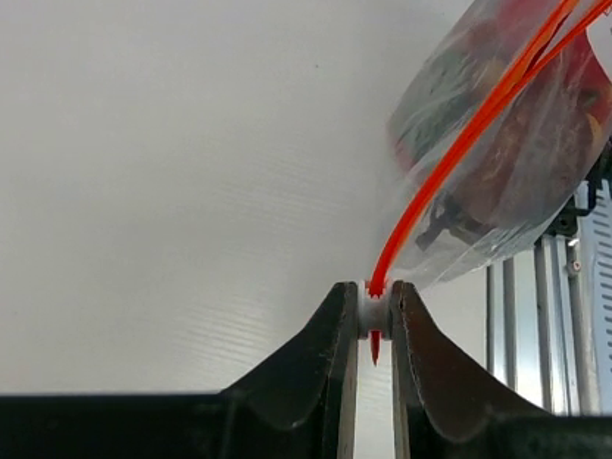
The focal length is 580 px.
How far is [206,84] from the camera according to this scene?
1.558 ft

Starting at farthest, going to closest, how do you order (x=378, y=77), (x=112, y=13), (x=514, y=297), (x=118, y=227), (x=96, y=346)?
(x=378, y=77), (x=112, y=13), (x=514, y=297), (x=118, y=227), (x=96, y=346)

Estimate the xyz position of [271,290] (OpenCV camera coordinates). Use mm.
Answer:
(-23, 41, 397)

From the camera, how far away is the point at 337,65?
0.522 m

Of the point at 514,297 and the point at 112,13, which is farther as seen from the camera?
the point at 112,13

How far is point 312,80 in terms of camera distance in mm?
505

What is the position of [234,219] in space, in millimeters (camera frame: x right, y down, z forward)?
(-50, -7, 418)

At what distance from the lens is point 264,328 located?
0.382 meters

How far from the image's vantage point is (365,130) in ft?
1.608

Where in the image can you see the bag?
[524, 121]

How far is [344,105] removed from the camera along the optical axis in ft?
1.639

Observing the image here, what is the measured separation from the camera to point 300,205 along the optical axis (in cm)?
43.7

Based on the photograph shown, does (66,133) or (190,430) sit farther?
(66,133)

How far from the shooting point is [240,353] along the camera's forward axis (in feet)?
1.219

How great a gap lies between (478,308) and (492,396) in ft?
1.213

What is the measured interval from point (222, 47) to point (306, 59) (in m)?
0.073

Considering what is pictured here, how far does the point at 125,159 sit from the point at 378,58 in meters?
0.255

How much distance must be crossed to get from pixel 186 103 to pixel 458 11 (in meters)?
0.330
